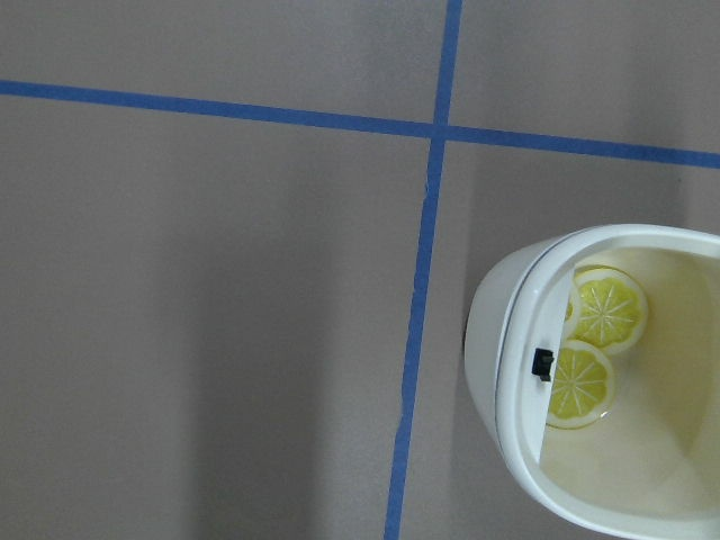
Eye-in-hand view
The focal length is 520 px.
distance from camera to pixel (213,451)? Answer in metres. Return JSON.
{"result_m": 0.361}

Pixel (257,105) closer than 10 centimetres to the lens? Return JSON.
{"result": false}

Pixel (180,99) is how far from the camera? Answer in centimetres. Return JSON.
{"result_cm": 36.1}

